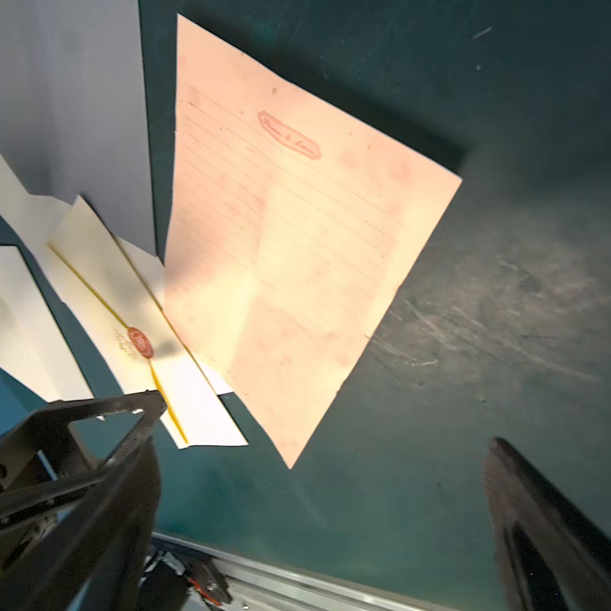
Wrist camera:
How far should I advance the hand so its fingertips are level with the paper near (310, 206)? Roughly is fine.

approximately 0.11 m

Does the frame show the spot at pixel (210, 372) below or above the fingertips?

above

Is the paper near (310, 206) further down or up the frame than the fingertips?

up

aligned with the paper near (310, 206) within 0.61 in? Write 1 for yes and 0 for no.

0

